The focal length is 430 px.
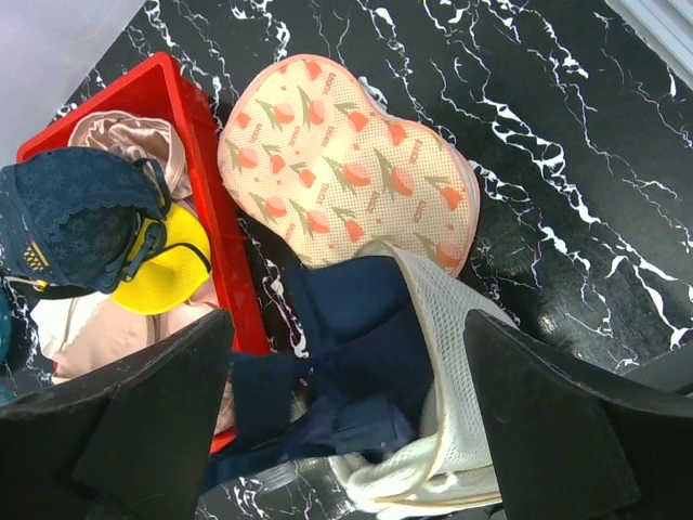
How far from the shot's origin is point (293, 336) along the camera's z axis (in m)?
0.488

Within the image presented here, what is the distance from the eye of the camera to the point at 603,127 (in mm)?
369

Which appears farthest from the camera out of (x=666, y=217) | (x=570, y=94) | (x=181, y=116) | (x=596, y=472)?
(x=181, y=116)

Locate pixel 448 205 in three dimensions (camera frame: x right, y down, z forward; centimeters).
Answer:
(8.9, -5.4, 38.7)

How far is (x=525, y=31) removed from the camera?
1.292ft

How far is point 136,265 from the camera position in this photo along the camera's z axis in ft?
1.484

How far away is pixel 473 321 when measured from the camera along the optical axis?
0.139 meters

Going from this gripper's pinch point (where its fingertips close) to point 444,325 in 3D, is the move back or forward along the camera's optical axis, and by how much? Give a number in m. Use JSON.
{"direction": "forward", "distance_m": 0.151}

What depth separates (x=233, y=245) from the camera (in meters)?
0.480

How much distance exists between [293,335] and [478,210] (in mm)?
246

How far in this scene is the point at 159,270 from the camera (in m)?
0.451

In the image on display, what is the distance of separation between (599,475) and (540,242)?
1.149 ft

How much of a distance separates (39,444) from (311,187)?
0.395 m

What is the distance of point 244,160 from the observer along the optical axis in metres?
0.480

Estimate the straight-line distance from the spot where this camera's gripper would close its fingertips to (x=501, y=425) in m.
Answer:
0.060

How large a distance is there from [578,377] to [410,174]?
33.4 cm

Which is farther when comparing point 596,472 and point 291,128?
point 291,128

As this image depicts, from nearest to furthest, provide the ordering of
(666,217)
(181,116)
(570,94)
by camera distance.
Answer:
(666,217) → (570,94) → (181,116)

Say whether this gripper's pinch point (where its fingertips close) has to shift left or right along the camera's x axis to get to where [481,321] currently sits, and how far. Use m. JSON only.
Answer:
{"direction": "right", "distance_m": 0.043}

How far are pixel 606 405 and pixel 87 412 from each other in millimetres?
86

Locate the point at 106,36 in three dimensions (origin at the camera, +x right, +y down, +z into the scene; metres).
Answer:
(-0.350, -0.327, 0.600)

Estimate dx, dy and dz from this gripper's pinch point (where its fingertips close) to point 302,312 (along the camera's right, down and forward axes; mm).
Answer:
(-37, 19, 189)

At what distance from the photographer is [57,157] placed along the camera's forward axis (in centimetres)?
38.3

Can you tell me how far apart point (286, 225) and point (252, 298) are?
9.8 centimetres

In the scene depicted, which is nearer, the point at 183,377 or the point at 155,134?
the point at 183,377

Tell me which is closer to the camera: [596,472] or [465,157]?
[596,472]

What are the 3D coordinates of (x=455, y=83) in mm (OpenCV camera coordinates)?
(104, -179, 419)
